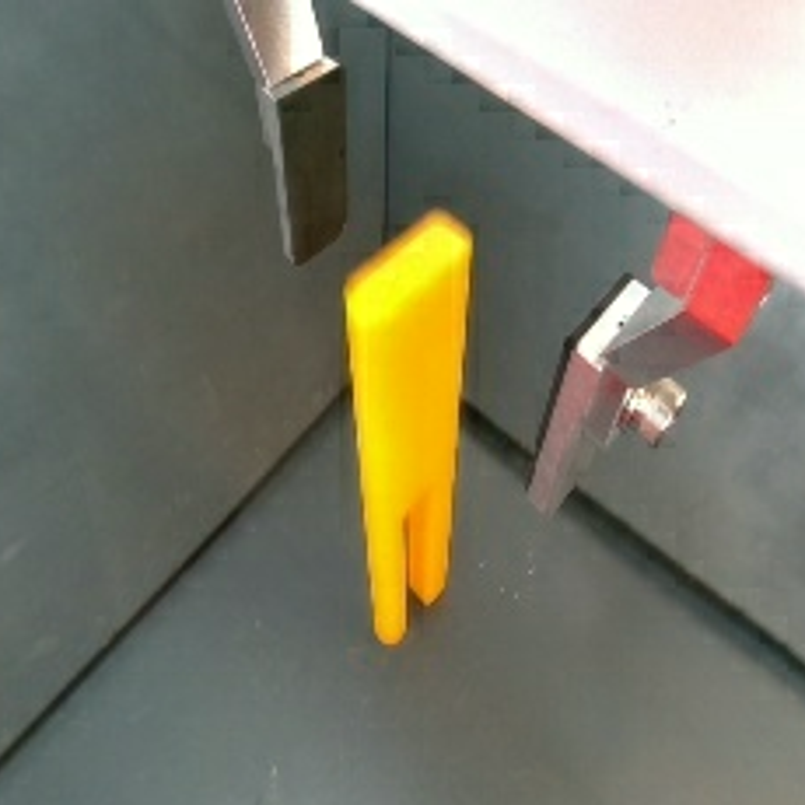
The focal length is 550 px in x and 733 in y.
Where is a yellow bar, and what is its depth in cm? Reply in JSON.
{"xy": [407, 309], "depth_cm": 14.5}
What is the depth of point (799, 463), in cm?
23.6
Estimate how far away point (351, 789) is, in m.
0.23
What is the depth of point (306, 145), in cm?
12.3
